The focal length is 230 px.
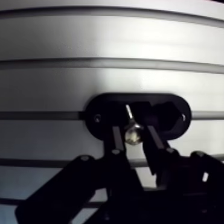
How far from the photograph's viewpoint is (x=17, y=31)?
19.6 centimetres

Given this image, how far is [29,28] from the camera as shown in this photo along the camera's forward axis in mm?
197

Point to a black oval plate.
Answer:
[106,107]

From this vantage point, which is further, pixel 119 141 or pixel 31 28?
pixel 31 28

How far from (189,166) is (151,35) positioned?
138mm

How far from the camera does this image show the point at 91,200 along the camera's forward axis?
238mm

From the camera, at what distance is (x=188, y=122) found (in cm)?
22.2

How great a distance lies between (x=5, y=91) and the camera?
0.673 feet

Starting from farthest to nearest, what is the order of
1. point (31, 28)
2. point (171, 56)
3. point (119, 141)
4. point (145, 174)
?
1. point (145, 174)
2. point (171, 56)
3. point (31, 28)
4. point (119, 141)

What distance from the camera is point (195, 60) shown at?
0.724 feet

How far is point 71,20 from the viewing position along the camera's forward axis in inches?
7.89

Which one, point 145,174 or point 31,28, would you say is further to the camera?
point 145,174

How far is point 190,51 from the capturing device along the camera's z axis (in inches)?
8.61

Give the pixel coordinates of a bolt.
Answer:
(131,126)

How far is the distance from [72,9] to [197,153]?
16.7cm

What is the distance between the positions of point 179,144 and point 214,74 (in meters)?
0.082

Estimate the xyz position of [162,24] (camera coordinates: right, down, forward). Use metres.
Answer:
(0.050, -0.084, 0.211)

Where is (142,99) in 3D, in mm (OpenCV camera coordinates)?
(28, -12, 215)

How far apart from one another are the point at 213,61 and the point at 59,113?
0.168 meters
